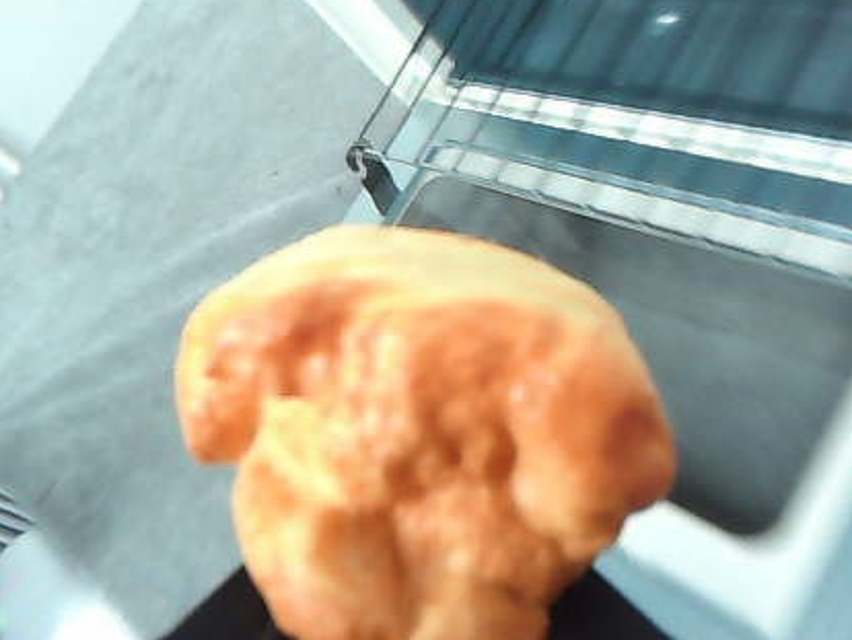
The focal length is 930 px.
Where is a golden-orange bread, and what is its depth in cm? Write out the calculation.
Position in the image: (437, 410)
Edge pixels: (249, 571), (646, 372)
Apparent size = √((646 − 249)² + (571 − 372)²) = 444 px
True size ≈ 4.1 cm
Distance = focal length × true size ÷ apparent size = 930 × 4.1 ÷ 444 = 8.6 cm
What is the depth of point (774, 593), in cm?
27.9
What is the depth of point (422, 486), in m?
0.080
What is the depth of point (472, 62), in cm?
44.9
